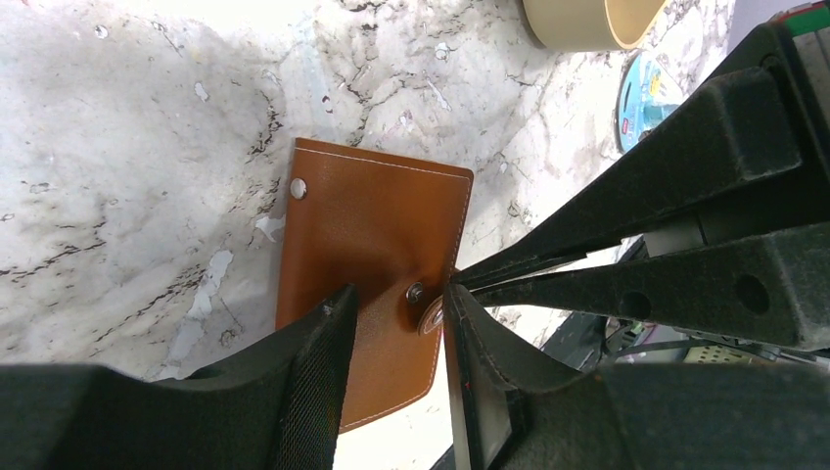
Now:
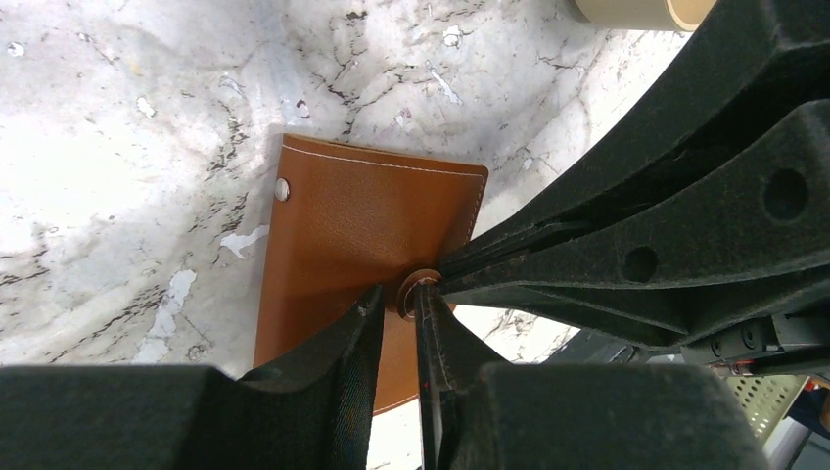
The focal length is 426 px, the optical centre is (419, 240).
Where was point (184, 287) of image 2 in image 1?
[221, 268]
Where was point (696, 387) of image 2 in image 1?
on the gripper
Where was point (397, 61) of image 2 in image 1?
[401, 68]
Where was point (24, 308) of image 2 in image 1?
[79, 281]
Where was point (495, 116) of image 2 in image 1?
[476, 122]
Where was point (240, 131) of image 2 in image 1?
[276, 120]
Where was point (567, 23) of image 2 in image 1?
[526, 48]
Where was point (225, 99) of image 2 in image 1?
[266, 90]
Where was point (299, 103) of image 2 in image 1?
[325, 98]
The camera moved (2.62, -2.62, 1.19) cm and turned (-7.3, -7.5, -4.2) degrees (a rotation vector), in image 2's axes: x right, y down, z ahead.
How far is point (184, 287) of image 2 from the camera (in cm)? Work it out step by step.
Same point in image 1: (221, 268)
Lens distortion: small
Corrected for the turn = (221, 268) rotated by (7.3, 7.5, 4.2) degrees = (286, 202)
Shift in x = 286 - 184 = 102 px
Pixels from centre = 286 - 419 = -133 px
Depth = (focal length * move right - pixels from centre * move ahead) / shift = (426 * 2.62 - (-133) * 1.19) / 102 = (1116.12 - (-158.27)) / 102 = 1274.39 / 102 = 12.5 cm
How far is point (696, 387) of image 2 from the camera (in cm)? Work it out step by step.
Same point in image 1: it moves with the camera, so can't triangulate
Depth by eye ≈ 3.3 cm
